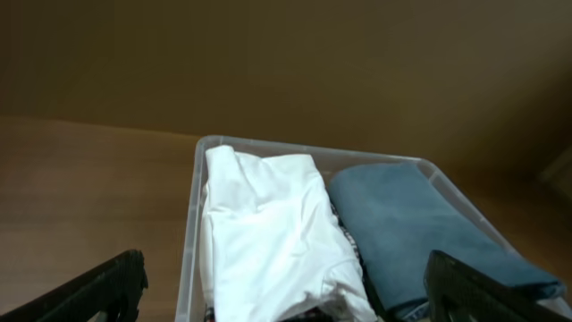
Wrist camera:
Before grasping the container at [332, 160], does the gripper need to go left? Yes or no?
no

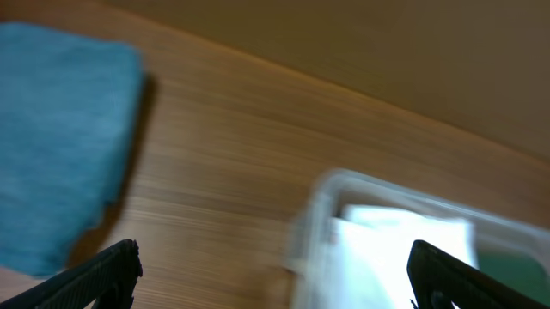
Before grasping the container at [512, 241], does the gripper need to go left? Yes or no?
no

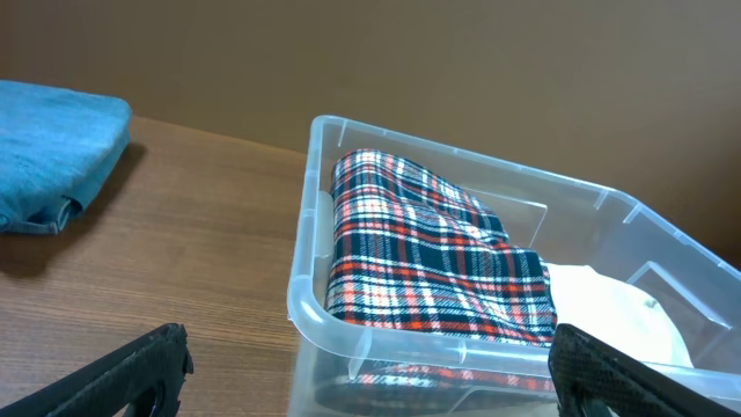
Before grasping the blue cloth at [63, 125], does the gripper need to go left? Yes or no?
yes

